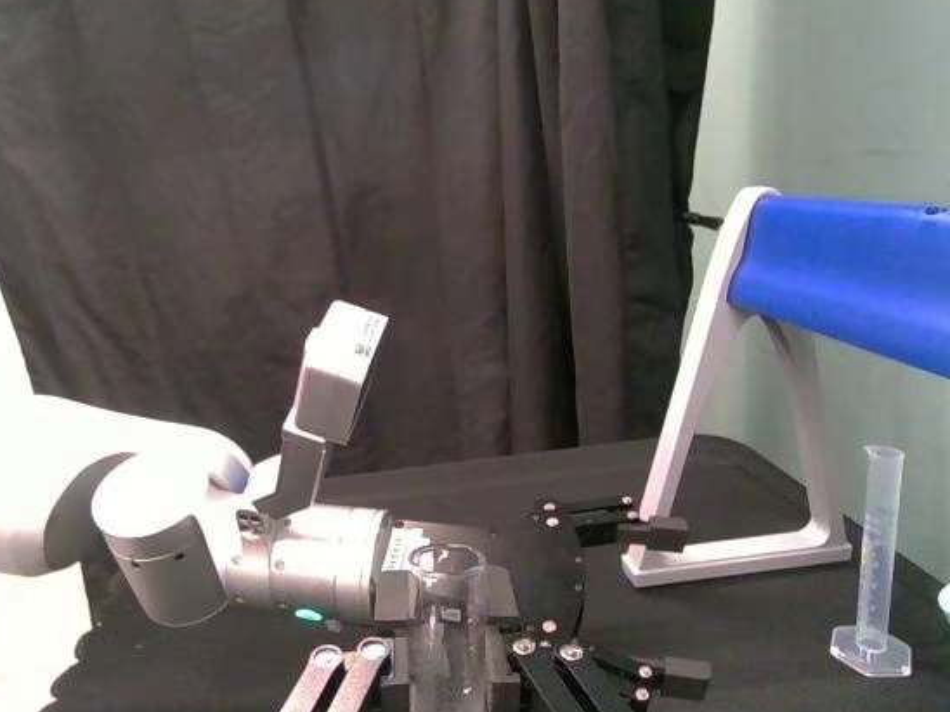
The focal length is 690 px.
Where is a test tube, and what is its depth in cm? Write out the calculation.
Location: (864, 647)
Edge pixels: (871, 446), (871, 676)
Size in the image = 676 - 446 = 230 px
Physical size ~ 13.7 cm
Depth = focal length * physical size / size in the image = 690 * 13.7 / 230 = 41.1 cm
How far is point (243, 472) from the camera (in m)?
0.39
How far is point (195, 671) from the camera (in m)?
0.46
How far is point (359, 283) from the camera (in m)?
1.19
